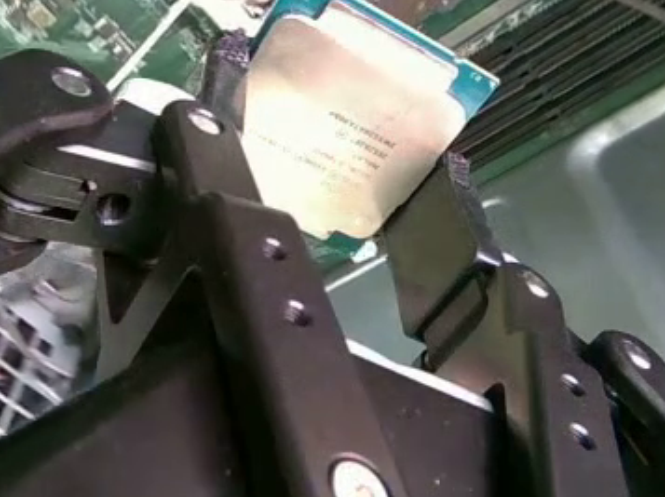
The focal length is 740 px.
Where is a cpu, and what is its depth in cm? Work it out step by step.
Position in the image: (367, 118)
Endpoints: (250, 67), (429, 170)
Size in pixels = sqrt((429 - 250)^2 + (170 - 67)^2) = 207 px
Actual size ≈ 4.3 cm
Distance = focal length * actual size / size in pixels = 740 * 4.3 / 207 = 15.4 cm
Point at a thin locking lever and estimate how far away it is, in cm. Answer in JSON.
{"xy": [649, 10], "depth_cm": 22.1}
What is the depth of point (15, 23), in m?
0.231
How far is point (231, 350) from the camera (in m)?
0.073
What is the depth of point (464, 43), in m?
0.231
